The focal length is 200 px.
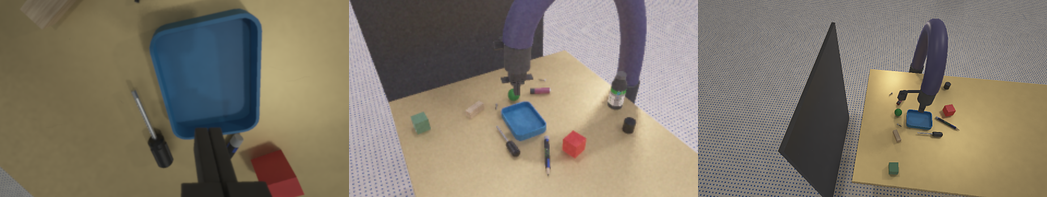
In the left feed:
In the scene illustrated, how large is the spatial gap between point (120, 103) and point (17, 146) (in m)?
0.186

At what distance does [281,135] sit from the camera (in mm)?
275

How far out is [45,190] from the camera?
0.358 meters

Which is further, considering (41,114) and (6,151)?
(6,151)

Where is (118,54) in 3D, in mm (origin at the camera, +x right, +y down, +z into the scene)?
(-61, -47, 214)

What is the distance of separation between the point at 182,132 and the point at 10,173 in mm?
312

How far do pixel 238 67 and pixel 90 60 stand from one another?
0.163 metres

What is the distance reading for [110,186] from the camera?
0.347 meters

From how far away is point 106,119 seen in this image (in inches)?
10.39

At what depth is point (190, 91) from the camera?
235 mm

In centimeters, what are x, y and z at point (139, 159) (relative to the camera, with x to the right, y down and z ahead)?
(-5.5, 9.5, 30.8)

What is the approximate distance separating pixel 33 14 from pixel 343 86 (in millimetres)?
329

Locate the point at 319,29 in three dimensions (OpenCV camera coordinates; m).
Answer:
(0.142, -0.068, 0.197)

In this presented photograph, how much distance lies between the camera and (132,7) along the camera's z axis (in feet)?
0.618

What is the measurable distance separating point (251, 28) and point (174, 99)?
112 mm

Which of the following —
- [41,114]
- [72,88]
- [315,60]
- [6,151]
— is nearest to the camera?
[315,60]

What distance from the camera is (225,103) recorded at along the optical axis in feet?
0.799

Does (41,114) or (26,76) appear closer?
(26,76)

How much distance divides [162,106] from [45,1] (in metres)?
0.156

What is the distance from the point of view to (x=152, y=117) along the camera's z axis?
0.857 ft

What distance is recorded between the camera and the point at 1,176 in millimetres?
1499

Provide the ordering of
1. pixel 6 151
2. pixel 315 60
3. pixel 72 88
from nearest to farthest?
pixel 315 60, pixel 72 88, pixel 6 151
